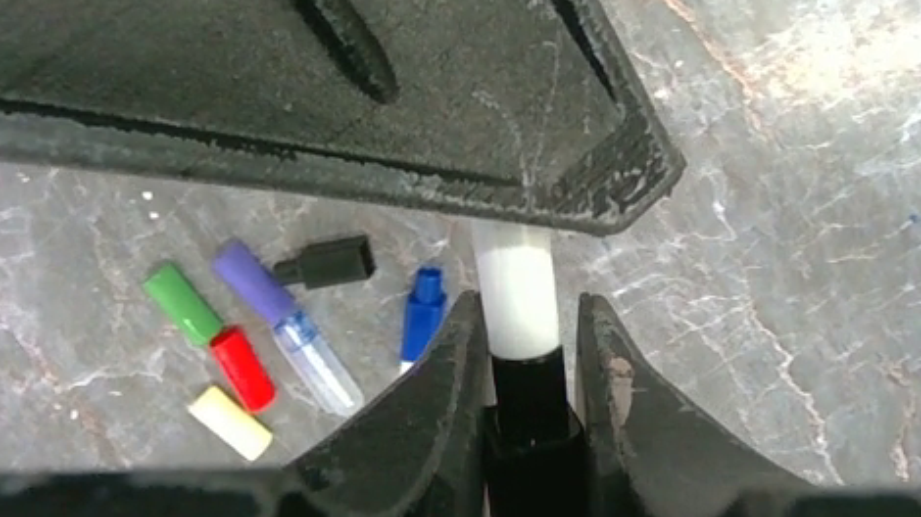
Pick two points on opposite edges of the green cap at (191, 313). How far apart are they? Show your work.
Actual size ≈ 3.1 cm
Opposite edges: (154, 271), (212, 337)
Size in pixels = √((212 - 154)² + (337 - 271)²) = 88 px
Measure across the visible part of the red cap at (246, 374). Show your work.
Actual size ≈ 3.2 cm
Opposite edges: (222, 332), (264, 405)
Size in pixels = √((264 - 222)² + (405 - 332)²) = 84 px
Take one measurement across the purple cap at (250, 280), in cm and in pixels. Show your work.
Actual size ≈ 3.2 cm
Opposite edges: (222, 250), (284, 318)
Size in pixels = √((284 - 222)² + (318 - 250)²) = 92 px
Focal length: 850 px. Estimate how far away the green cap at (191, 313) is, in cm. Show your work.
Distance from the camera = focal length · actual size / size in pixels = 850 · 3.1 / 88 = 29.9 cm
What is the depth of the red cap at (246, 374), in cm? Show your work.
Distance from the camera = focal length · actual size / size in pixels = 850 · 3.2 / 84 = 32.4 cm
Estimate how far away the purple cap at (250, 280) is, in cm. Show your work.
Distance from the camera = focal length · actual size / size in pixels = 850 · 3.2 / 92 = 29.6 cm
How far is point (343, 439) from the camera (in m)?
0.09
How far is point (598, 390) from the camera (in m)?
0.10
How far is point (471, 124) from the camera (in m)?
0.09
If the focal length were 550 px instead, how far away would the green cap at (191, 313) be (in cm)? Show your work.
Distance from the camera = focal length · actual size / size in pixels = 550 · 3.1 / 88 = 19.4 cm
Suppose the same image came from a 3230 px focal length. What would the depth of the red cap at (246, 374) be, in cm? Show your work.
Distance from the camera = focal length · actual size / size in pixels = 3230 · 3.2 / 84 = 123.0 cm
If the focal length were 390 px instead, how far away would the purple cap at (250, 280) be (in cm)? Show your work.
Distance from the camera = focal length · actual size / size in pixels = 390 · 3.2 / 92 = 13.6 cm
